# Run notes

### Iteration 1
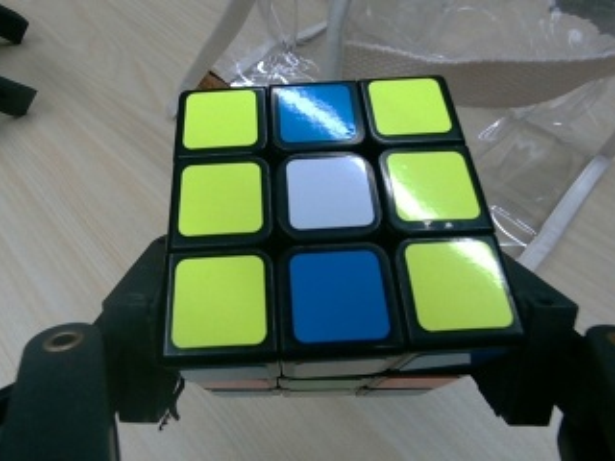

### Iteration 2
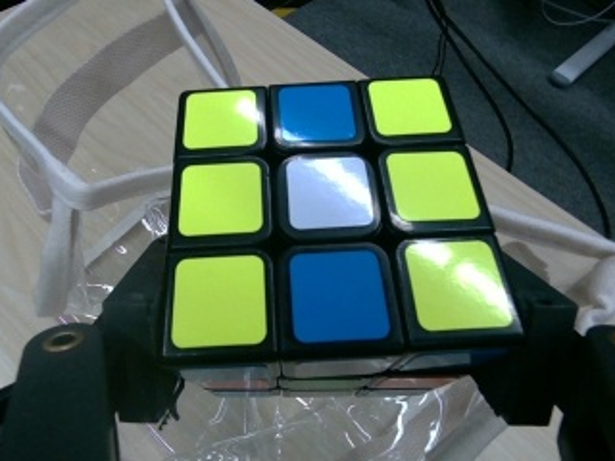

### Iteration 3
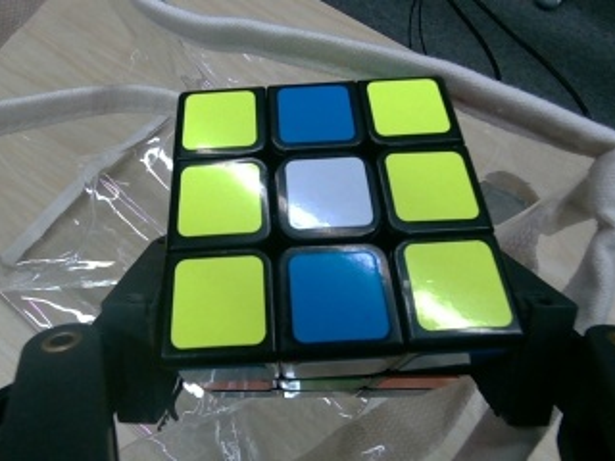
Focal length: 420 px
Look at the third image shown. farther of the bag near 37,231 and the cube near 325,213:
bag
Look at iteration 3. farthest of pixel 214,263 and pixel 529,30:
pixel 529,30
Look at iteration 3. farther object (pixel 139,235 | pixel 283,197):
pixel 139,235
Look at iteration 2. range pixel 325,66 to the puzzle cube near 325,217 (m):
0.404
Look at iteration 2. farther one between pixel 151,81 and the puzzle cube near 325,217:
pixel 151,81
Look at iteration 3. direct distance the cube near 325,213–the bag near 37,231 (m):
0.271
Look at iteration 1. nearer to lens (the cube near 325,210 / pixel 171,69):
cube near 325,210
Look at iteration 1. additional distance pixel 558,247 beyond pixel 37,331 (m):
0.053
